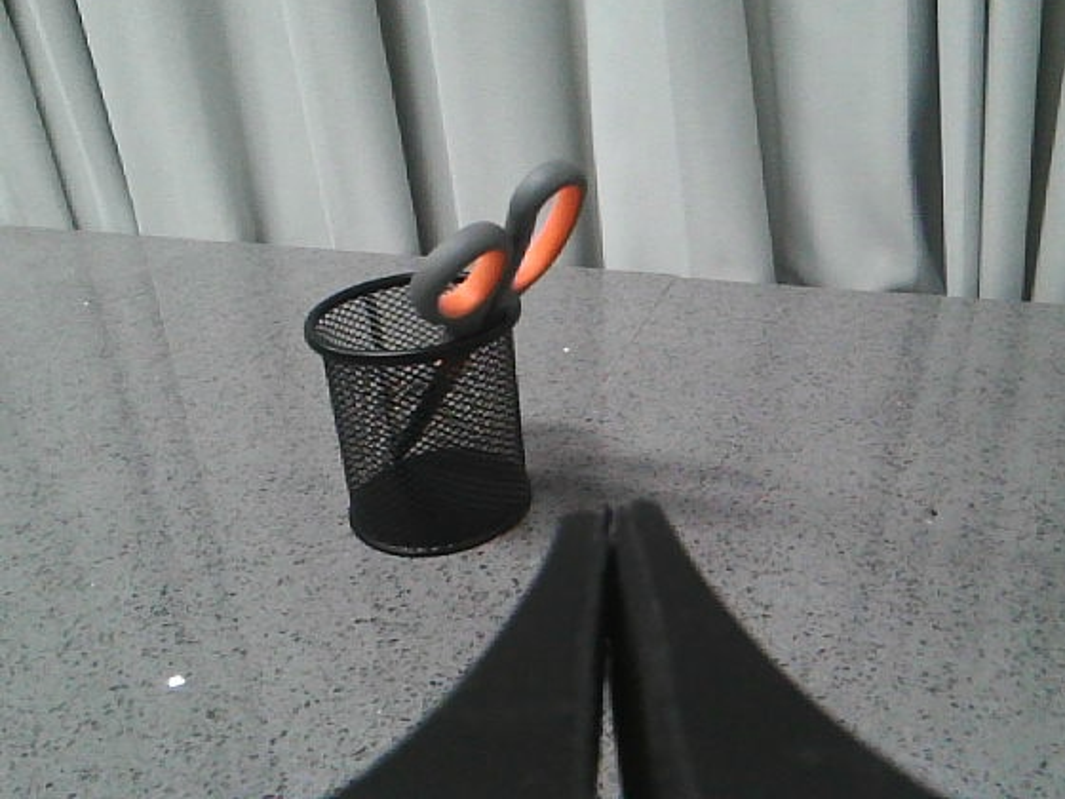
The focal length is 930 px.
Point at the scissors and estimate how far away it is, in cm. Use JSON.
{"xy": [504, 257], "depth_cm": 32.9}
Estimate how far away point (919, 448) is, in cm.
45.3
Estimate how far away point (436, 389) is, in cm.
36.3
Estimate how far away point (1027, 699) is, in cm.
31.1
